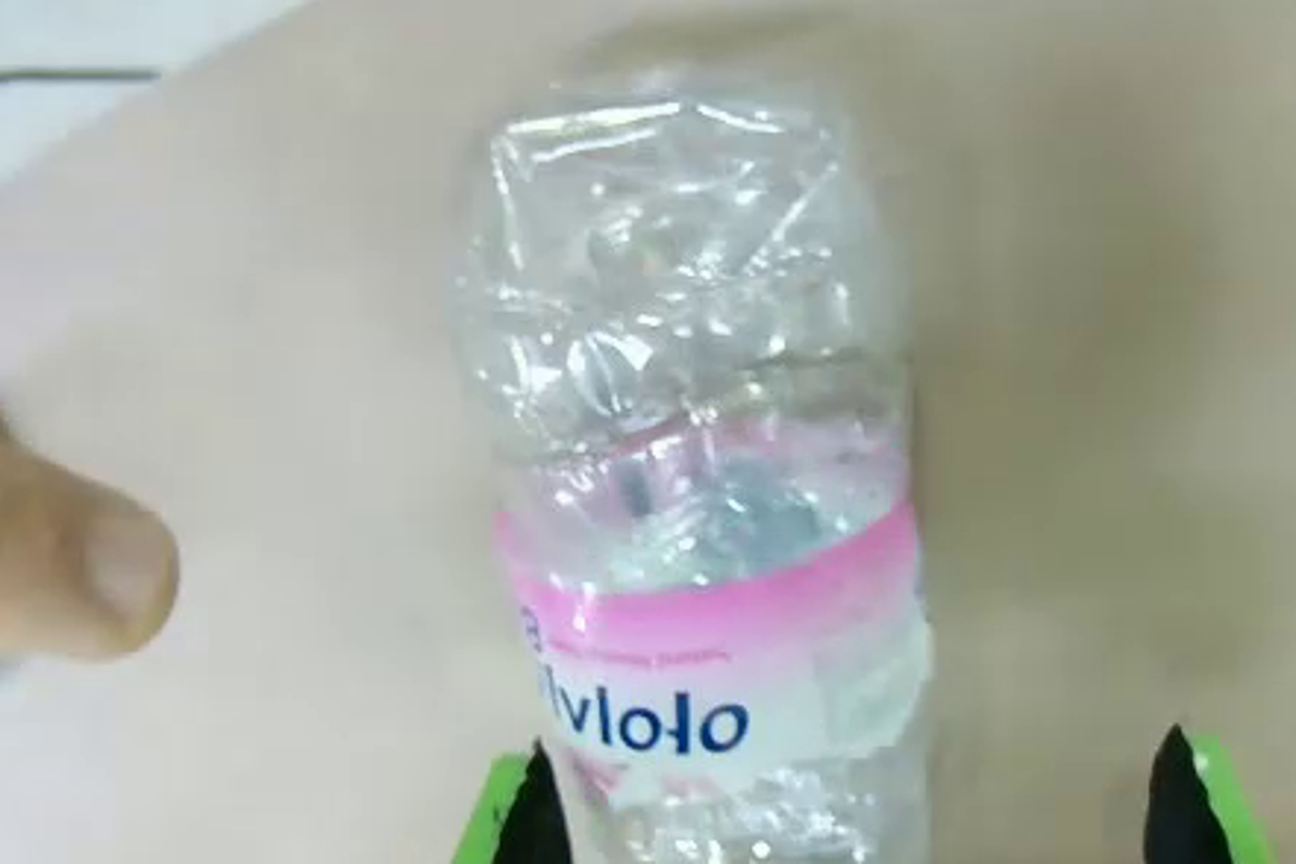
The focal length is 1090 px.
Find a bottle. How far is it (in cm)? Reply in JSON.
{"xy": [677, 274], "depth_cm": 11.3}
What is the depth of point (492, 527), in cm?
17.5
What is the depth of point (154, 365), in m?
0.171
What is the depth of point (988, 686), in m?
0.175
